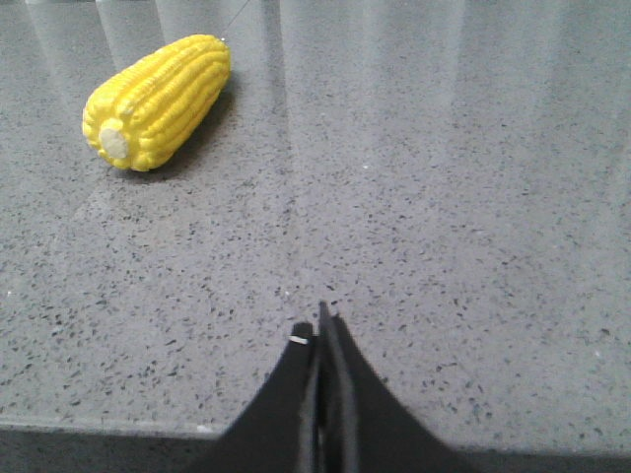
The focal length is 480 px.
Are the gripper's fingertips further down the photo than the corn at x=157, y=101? Yes.
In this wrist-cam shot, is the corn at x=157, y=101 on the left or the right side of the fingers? Left.
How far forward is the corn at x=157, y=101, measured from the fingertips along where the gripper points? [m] Roughly 0.170 meters.
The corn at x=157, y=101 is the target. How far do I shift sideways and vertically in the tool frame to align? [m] 0.088 meters to the left, 0.041 meters up.
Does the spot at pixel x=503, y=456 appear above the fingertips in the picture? No.
